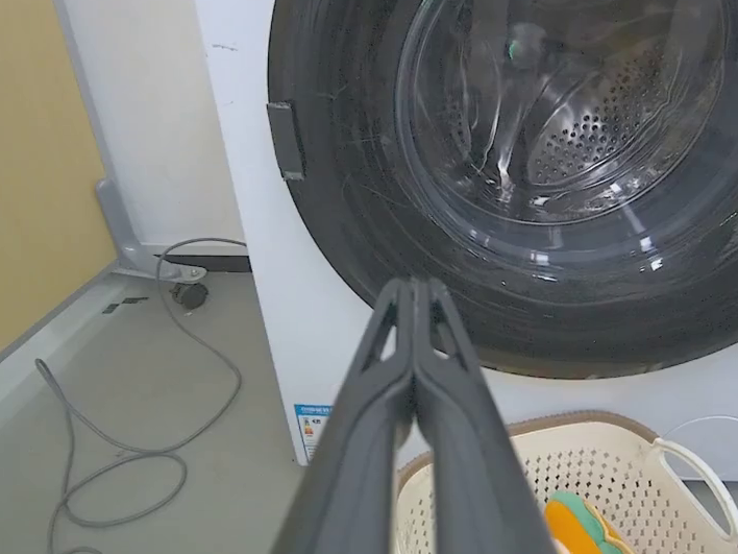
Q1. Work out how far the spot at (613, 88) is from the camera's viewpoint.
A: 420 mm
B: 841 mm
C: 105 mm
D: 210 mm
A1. A: 420 mm

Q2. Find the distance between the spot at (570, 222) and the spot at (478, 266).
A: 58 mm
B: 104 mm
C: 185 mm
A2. B: 104 mm

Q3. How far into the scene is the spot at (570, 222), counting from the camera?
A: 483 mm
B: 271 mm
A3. A: 483 mm

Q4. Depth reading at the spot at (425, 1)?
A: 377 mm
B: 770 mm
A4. A: 377 mm

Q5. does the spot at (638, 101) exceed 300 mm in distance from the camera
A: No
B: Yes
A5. B: Yes

